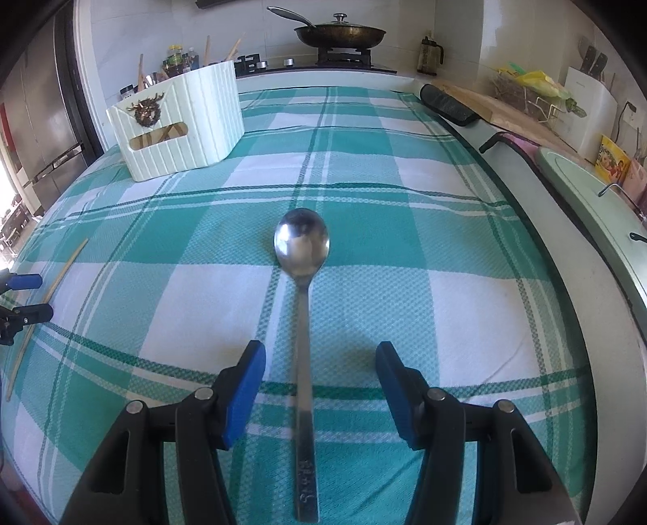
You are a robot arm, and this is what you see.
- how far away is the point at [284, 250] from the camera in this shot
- approximately 150 mm
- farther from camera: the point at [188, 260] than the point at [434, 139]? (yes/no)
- no
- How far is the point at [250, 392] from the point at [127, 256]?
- approximately 178 mm
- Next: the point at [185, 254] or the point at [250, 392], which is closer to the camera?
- the point at [250, 392]
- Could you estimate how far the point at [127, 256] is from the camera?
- approximately 173 mm
